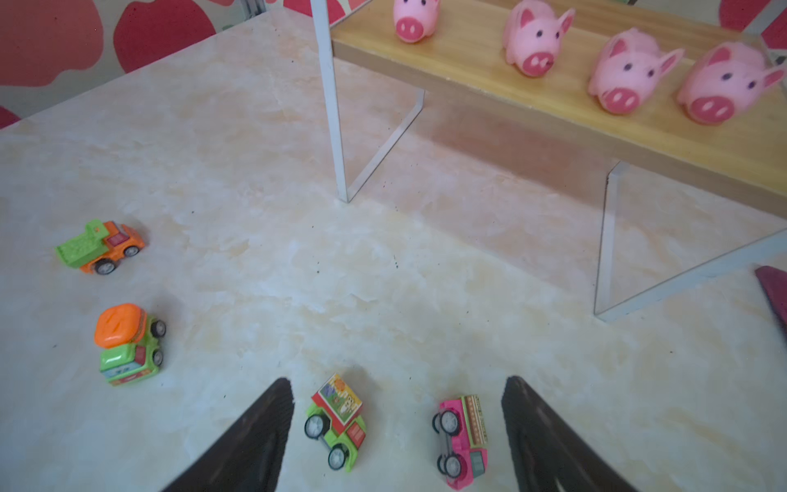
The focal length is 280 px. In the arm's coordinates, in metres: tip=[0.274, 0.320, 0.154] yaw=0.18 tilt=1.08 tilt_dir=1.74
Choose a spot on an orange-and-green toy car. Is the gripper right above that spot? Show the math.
Orange-and-green toy car: at (334, 426)
Going straight down, the gripper lands at: (388, 418)
Error right in the picture ≈ -0.037 m
Error up in the picture ≈ -0.006 m
Picture right, in the arm's axes = (cos(yaw), sin(yaw)) = (cos(0.18), sin(0.18)) = (0.984, 0.179)
Picture up, in the arm's axes = (-sin(yaw), cos(yaw)) = (-0.179, 0.984)
Move = error right * picture right + error up * picture up = -0.037 * (0.984, 0.179) + (-0.006) * (-0.179, 0.984) = (-0.035, -0.013) m
Target = tip + move = (0.274, 0.320) + (-0.035, -0.013) = (0.239, 0.307) m
Length of the move = sqrt((-0.035)^2 + (-0.013)^2) = 0.037 m
Lined up (within 0.02 m)? 0.037 >= 0.02, so no
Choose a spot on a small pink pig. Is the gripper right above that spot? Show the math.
Small pink pig: at (632, 65)
Going straight down, the gripper lands at: (388, 418)
Error right in the picture ≈ 0.121 m
Error up in the picture ≈ 0.135 m
Picture right, in the arm's axes = (cos(yaw), sin(yaw)) = (cos(0.18), sin(0.18)) = (0.984, 0.179)
Picture up, in the arm's axes = (-sin(yaw), cos(yaw)) = (-0.179, 0.984)
Move = error right * picture right + error up * picture up = 0.121 * (0.984, 0.179) + 0.135 * (-0.179, 0.984) = (0.095, 0.154) m
Target = tip + move = (0.274, 0.320) + (0.095, 0.154) = (0.369, 0.474) m
Length of the move = sqrt(0.095^2 + 0.154^2) = 0.181 m
Lined up (within 0.02 m)? 0.181 >= 0.02, so no
